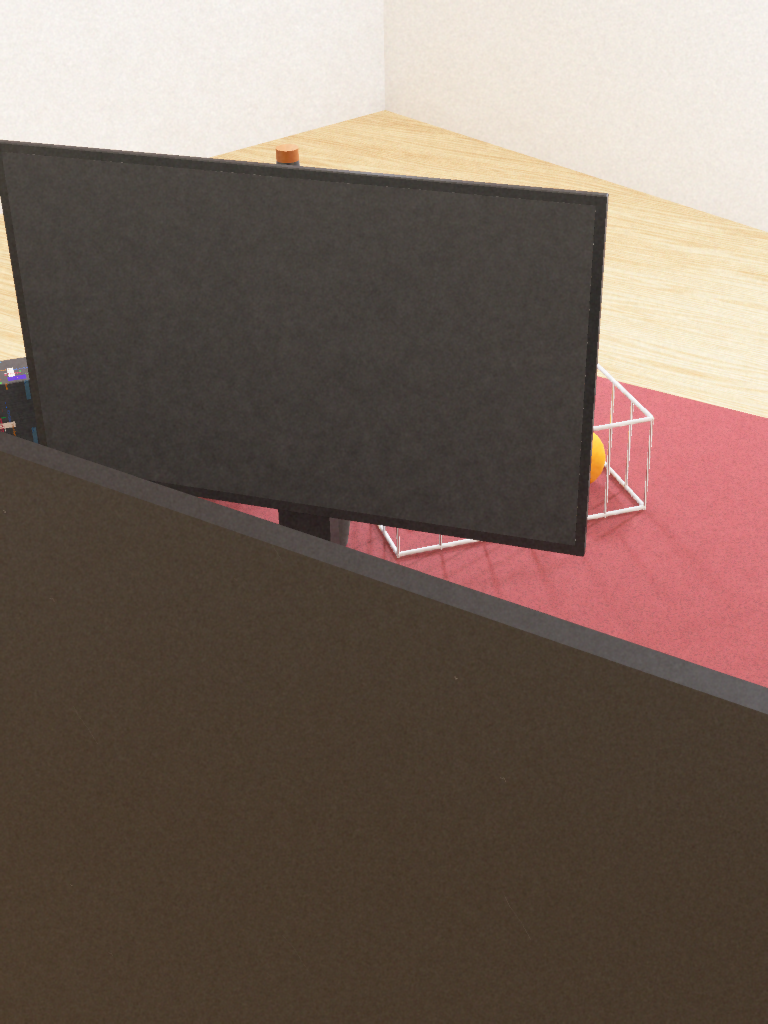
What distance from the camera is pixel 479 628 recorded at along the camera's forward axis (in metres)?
0.805

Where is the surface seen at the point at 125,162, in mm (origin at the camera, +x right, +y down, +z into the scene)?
(-232, -314, 1322)

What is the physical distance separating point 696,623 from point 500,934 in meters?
0.694

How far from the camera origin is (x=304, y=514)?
147.4cm

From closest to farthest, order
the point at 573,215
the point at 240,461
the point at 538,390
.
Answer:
the point at 573,215 → the point at 538,390 → the point at 240,461

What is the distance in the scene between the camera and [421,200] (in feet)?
4.109

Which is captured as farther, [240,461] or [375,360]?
[240,461]

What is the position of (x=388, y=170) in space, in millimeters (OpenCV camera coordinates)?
(15, -1138, 4904)

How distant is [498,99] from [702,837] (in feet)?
14.855

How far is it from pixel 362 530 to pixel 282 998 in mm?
711

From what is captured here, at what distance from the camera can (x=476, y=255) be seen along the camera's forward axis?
1.263m

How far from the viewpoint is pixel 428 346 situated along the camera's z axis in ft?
4.337

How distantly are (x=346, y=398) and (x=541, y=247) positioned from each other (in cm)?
24.6

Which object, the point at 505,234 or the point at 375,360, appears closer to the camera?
the point at 505,234

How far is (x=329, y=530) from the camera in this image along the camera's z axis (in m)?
1.474

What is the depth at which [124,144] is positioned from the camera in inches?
189.41

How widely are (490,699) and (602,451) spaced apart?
0.967 metres

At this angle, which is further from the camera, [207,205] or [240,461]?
[240,461]

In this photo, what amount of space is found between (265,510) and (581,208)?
667mm

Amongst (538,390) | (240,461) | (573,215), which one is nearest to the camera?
(573,215)

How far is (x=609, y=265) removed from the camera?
13.685 feet

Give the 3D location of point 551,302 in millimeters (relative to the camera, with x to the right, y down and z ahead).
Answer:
(144, -180, 1263)

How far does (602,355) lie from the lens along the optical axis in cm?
367.5
